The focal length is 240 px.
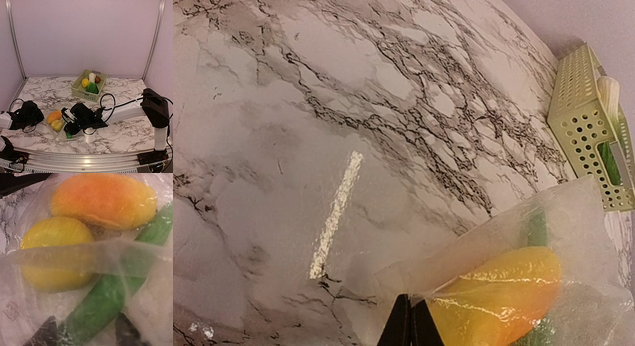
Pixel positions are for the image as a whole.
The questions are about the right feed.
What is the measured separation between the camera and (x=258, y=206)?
0.105 metres

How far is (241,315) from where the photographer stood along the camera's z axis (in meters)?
0.086

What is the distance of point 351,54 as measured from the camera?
0.502 ft

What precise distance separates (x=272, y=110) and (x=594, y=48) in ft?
1.948

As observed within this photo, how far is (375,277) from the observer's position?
0.419 ft

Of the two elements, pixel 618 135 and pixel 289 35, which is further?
pixel 618 135

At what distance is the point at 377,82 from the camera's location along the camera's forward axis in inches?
6.25

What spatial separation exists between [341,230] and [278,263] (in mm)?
38

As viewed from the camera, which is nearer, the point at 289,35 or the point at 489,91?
the point at 289,35

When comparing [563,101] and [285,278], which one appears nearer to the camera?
[285,278]

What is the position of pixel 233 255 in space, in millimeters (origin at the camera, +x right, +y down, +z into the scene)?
(-84, 38, 93)

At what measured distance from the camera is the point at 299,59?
0.132 metres

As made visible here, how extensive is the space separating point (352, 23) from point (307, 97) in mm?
80

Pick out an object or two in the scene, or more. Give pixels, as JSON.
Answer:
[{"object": "mango", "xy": [505, 288]}]

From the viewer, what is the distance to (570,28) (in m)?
0.358

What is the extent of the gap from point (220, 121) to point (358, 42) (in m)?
0.111

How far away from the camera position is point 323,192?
12.4cm

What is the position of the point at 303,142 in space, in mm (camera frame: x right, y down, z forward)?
(-57, -19, 124)
